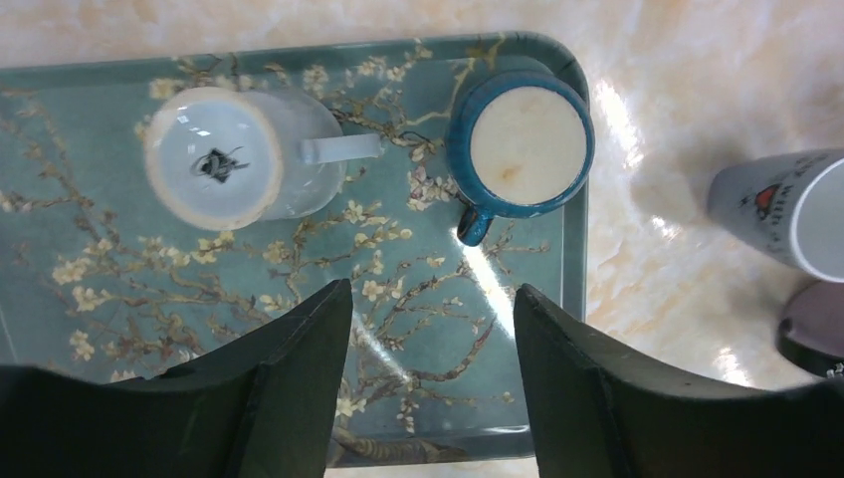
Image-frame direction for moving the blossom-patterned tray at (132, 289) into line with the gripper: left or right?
Right
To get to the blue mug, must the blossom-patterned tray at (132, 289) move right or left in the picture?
Right
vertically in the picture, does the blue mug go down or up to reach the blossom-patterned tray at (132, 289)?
Down
